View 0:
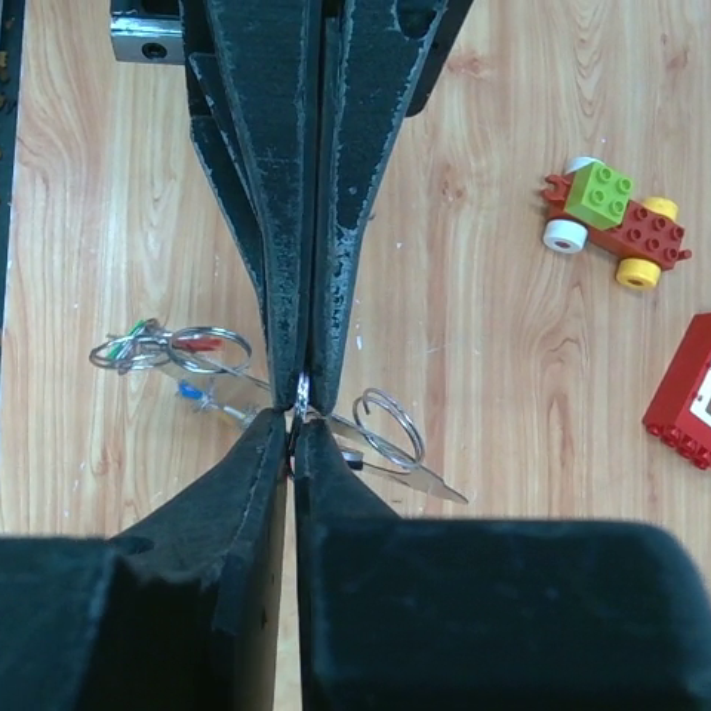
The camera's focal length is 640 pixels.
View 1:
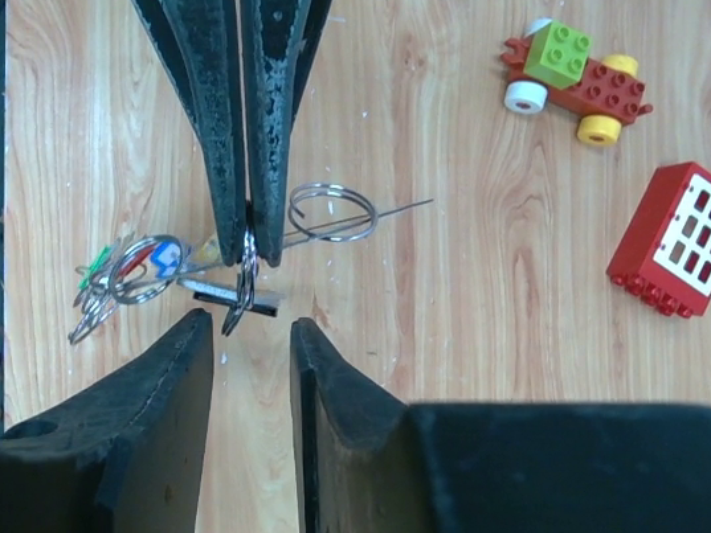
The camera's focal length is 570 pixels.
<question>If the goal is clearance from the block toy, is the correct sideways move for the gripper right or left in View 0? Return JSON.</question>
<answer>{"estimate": "left"}</answer>
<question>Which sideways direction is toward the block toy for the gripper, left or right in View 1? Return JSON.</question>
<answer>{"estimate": "right"}</answer>
